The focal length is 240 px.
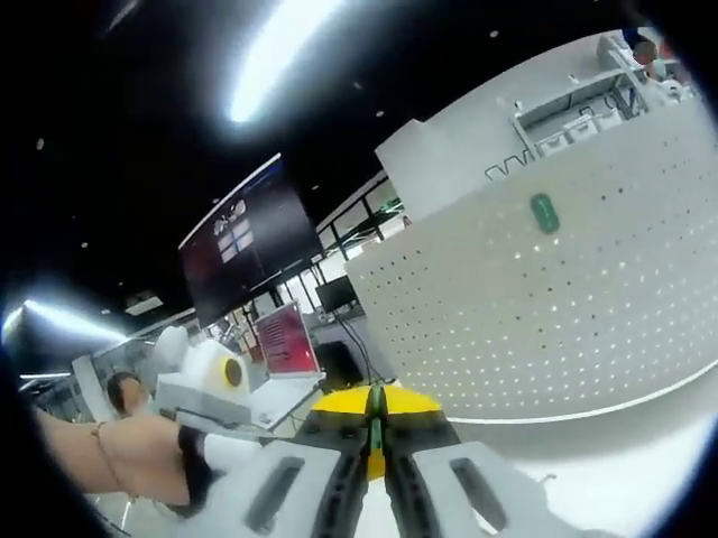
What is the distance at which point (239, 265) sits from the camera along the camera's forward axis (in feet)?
2.163

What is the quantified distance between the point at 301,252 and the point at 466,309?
1.474 ft

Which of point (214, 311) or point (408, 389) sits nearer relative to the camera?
point (408, 389)

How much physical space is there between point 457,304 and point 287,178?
1.827 ft

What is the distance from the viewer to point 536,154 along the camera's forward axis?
1.422 metres

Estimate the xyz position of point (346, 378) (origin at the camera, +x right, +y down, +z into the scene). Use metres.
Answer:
(-0.321, 1.210, 2.597)

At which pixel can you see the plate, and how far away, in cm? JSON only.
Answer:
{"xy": [561, 303], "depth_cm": 21.8}

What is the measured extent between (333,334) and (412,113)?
9.595ft

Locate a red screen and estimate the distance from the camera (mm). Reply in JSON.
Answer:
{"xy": [286, 336], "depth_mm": 739}

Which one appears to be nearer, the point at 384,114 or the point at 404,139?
the point at 384,114

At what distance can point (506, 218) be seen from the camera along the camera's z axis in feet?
0.782

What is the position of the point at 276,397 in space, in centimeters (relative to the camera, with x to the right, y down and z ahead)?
(-30.6, 38.5, 63.4)

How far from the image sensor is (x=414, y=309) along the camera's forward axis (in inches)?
14.63

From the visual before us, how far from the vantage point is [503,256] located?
0.837ft

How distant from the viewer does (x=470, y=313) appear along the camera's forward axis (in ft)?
1.010

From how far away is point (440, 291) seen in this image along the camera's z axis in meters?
0.331

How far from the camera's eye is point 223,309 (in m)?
0.696

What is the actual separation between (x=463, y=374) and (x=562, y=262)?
0.234 m

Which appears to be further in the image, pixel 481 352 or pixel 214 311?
pixel 214 311
